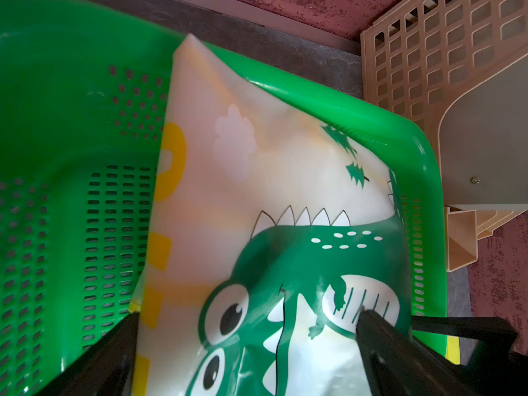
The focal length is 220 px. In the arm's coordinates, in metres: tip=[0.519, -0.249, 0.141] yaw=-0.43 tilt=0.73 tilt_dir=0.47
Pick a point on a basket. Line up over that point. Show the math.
Basket: pixel (54, 73)
Spot straight below the gripper: (245, 316)
Offset right in the picture ≈ -0.079 m
Offset up in the picture ≈ 0.102 m
Picture right, in the arm's axes = (cos(yaw), sin(yaw)) = (cos(-0.43), sin(-0.43)) = (0.909, -0.417)
Picture up, in the arm's axes = (-sin(yaw), cos(yaw)) = (0.417, 0.909)
Move = offset right * picture right + offset up * picture up = -0.079 * (0.909, -0.417) + 0.102 * (0.417, 0.909) = (-0.029, 0.126) m
New position = tip + move = (0.519, -0.249) + (-0.029, 0.126) = (0.490, -0.123) m
Length of the move = sqrt((-0.029)^2 + 0.126^2) = 0.129 m
Lined up to begin with (within 0.02 m)? 0.129 >= 0.02, so no
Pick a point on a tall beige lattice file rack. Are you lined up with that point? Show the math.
Tall beige lattice file rack: pixel (435, 47)
Spot straight below the gripper: (245, 316)
Offset right in the picture ≈ 0.261 m
Offset up in the picture ≈ 0.225 m
Picture right, in the arm's axes = (cos(yaw), sin(yaw)) = (cos(-0.43), sin(-0.43)) = (0.909, -0.417)
Picture up, in the arm's axes = (-sin(yaw), cos(yaw)) = (0.417, 0.909)
Move = offset right * picture right + offset up * picture up = 0.261 * (0.909, -0.417) + 0.225 * (0.417, 0.909) = (0.331, 0.096) m
New position = tip + move = (0.519, -0.249) + (0.331, 0.096) = (0.850, -0.153) m
Length of the move = sqrt(0.331^2 + 0.096^2) = 0.345 m
Lined up (within 0.02 m)? 0.345 >= 0.02, so no
